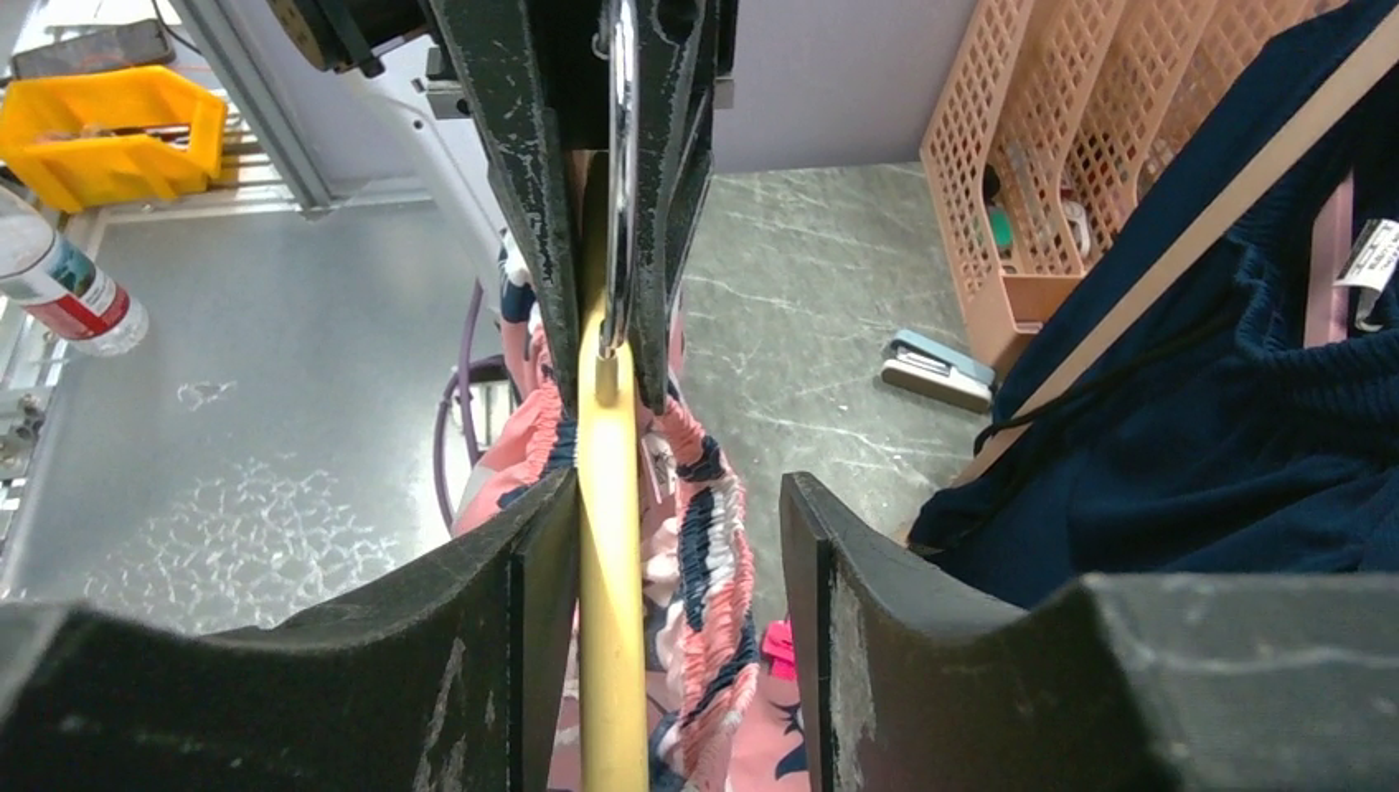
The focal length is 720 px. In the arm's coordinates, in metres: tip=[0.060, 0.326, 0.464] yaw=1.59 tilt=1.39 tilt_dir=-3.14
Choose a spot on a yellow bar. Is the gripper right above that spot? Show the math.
Yellow bar: at (609, 586)
Going straight down, the gripper lands at: (664, 714)
Gap right in the image ≈ -0.013 m
Gap up in the image ≈ -0.024 m (measured parallel to the ground, though from here the point appears above the landing spot)
Image right, in the arm's axes = (cos(yaw), sin(yaw)) = (cos(1.59), sin(1.59)) = (-0.019, 1.000)
Image up, in the arm's axes = (-sin(yaw), cos(yaw)) = (-1.000, -0.019)
Move = gap right × image right + gap up × image up = -0.013 × (-0.019, 1.000) + (-0.024) × (-1.000, -0.019) = (0.024, -0.013) m
New position = tip + move = (0.060, 0.326) + (0.024, -0.013) = (0.084, 0.313) m
Length of the move = √(0.024² + (-0.013)²) = 0.027 m
Lined up (within 0.02 m)? 0.027 ≥ 0.02, so no
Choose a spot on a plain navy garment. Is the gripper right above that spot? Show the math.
Plain navy garment: at (1211, 466)
Going straight down, the gripper lands at: (664, 714)
Gap right in the image ≈ 0.238 m
Gap up in the image ≈ 0.071 m
Image right, in the arm's axes = (cos(yaw), sin(yaw)) = (cos(1.59), sin(1.59)) = (-0.019, 1.000)
Image up, in the arm's axes = (-sin(yaw), cos(yaw)) = (-1.000, -0.019)
Move = gap right × image right + gap up × image up = 0.238 × (-0.019, 1.000) + 0.071 × (-1.000, -0.019) = (-0.076, 0.237) m
New position = tip + move = (0.060, 0.326) + (-0.076, 0.237) = (-0.016, 0.563) m
Length of the move = √((-0.076)² + 0.237²) = 0.249 m
Lined up (within 0.02 m)? 0.249 ≥ 0.02, so no
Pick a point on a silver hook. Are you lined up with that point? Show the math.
Silver hook: at (624, 53)
Going straight down, the gripper lands at: (664, 714)
Gap right in the image ≈ -0.014 m
Gap up in the image ≈ 0.060 m
Image right, in the arm's axes = (cos(yaw), sin(yaw)) = (cos(1.59), sin(1.59)) = (-0.019, 1.000)
Image up, in the arm's axes = (-sin(yaw), cos(yaw)) = (-1.000, -0.019)
Move = gap right × image right + gap up × image up = -0.014 × (-0.019, 1.000) + 0.060 × (-1.000, -0.019) = (-0.060, -0.015) m
New position = tip + move = (0.060, 0.326) + (-0.060, -0.015) = (0.000, 0.311) m
Length of the move = √((-0.060)² + (-0.015)²) = 0.062 m
Lined up (within 0.02 m)? 0.062 ≥ 0.02, so no
